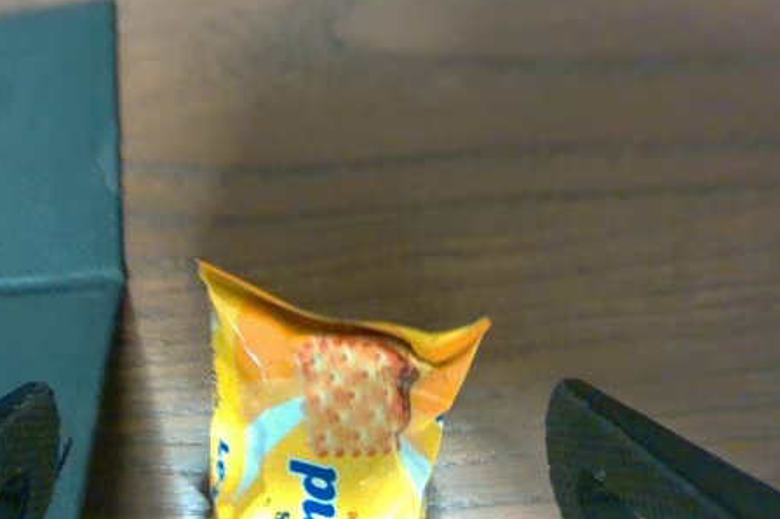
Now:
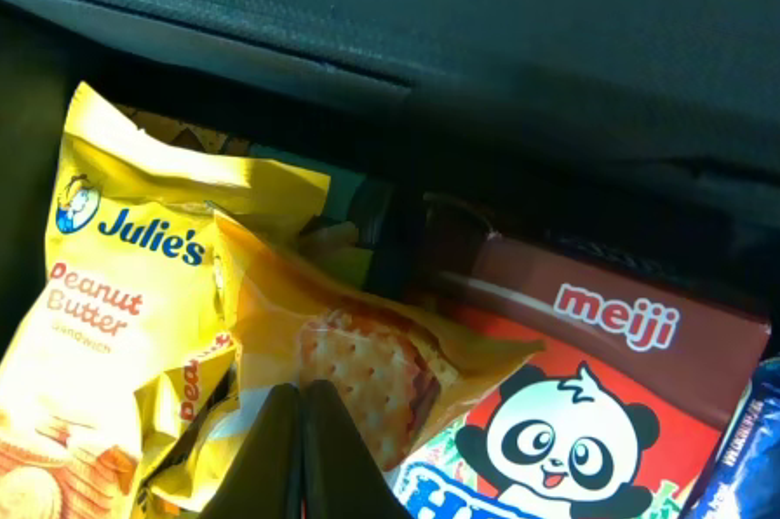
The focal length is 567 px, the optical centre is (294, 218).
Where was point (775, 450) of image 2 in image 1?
out of view
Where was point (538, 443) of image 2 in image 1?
out of view
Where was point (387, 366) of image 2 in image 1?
moved
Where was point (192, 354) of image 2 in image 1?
out of view
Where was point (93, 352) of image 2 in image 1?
out of view
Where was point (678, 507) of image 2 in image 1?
out of view
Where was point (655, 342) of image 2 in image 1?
out of view
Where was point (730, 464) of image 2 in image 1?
out of view
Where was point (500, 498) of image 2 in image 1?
out of view
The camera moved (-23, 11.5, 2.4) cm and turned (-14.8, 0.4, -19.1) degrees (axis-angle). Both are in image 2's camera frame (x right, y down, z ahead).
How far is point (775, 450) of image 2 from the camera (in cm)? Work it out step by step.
In image 1: out of view, so can't triangulate
Depth by eye ≈ 12.2 cm
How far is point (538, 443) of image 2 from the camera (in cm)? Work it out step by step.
In image 1: out of view, so can't triangulate
Depth by eye ≈ 11.1 cm
